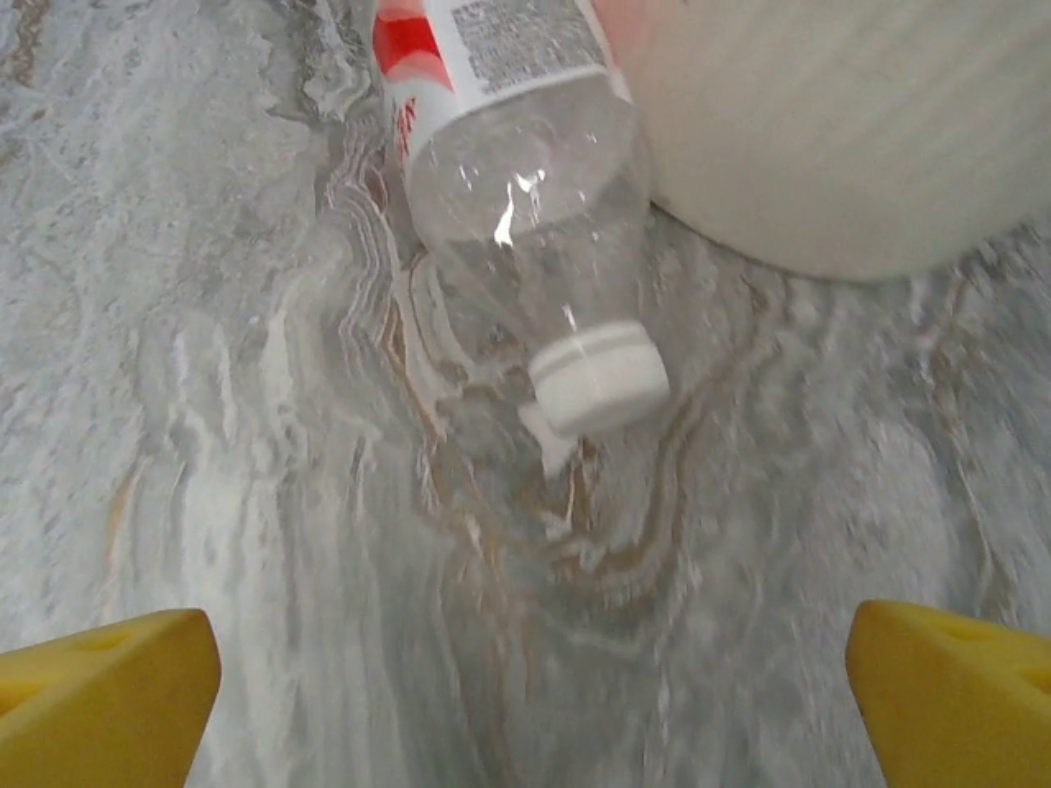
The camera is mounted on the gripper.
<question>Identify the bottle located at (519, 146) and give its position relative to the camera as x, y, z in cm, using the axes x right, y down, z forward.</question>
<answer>(-0.2, -5.9, 15.3)</answer>
